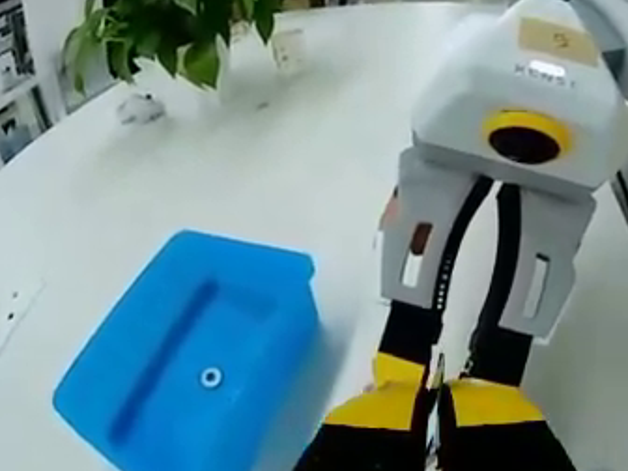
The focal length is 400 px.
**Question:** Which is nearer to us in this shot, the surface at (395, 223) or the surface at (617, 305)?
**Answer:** surface at (395, 223)

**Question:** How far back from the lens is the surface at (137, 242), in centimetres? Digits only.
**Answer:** 38.6

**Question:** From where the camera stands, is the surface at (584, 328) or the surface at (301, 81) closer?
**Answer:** surface at (584, 328)

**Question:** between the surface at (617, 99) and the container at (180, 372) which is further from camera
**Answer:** container at (180, 372)

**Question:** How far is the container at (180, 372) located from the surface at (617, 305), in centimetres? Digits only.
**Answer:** 31.0

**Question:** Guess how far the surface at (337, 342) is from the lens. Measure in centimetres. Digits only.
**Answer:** 25.3

